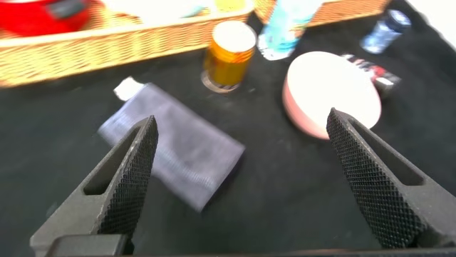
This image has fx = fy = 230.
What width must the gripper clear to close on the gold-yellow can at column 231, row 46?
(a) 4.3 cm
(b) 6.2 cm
b
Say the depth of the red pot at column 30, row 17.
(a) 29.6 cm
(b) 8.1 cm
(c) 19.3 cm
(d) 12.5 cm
a
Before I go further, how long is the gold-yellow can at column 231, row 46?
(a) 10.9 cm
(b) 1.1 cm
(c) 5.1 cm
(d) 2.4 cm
a
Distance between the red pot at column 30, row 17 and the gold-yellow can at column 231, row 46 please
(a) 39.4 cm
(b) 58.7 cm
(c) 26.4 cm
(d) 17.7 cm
c
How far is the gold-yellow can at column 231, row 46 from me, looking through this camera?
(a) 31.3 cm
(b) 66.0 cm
a
